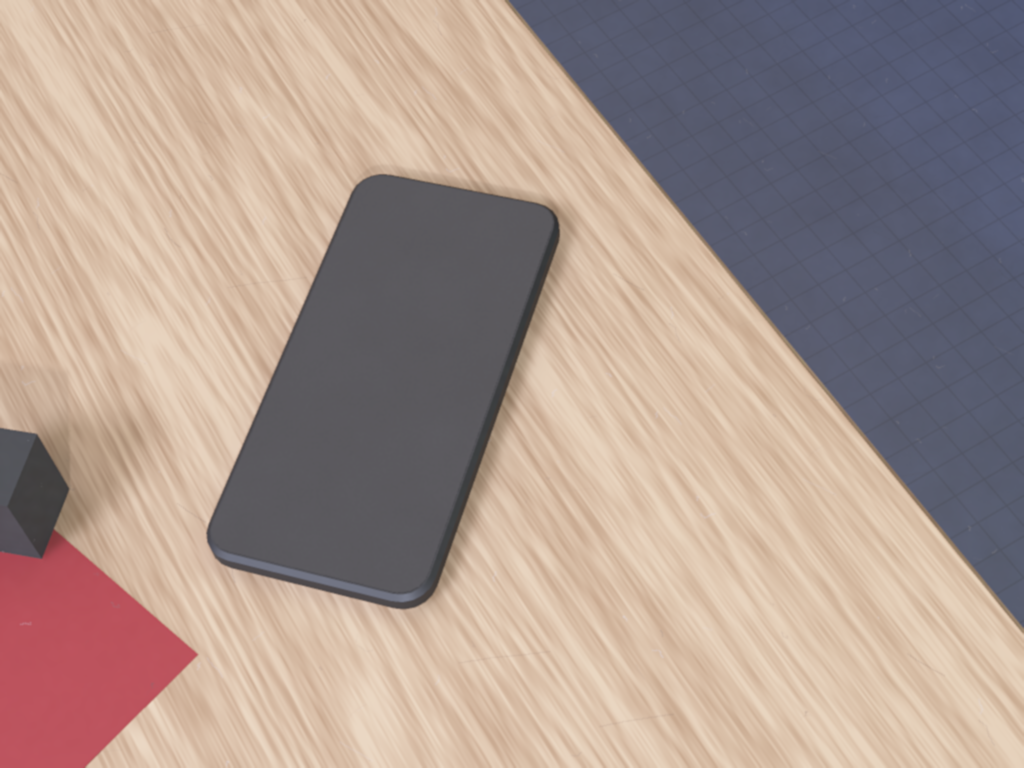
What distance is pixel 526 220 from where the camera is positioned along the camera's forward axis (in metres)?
0.57

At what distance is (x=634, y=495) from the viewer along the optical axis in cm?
52.6

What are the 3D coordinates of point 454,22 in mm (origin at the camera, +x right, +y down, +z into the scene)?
(-20, -126, 631)

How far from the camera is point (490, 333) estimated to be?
0.55 metres

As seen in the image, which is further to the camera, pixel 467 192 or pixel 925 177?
pixel 925 177

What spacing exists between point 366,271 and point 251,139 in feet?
0.25

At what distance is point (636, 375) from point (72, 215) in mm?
196

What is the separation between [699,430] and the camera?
53.6 centimetres

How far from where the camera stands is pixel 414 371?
54.5 cm

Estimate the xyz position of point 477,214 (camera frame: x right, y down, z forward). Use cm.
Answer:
(-1.1, -5.4, 57.5)

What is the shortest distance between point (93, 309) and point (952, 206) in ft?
3.64

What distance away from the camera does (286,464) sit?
1.744 ft

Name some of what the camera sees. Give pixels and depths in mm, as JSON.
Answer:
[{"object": "phone", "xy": [387, 392], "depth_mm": 542}]

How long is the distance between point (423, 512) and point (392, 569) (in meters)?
0.02

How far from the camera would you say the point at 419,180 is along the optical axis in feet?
1.92

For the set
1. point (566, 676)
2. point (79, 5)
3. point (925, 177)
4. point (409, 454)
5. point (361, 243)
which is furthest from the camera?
point (925, 177)

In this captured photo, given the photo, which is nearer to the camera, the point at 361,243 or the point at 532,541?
the point at 532,541

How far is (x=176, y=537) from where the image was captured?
0.53 metres
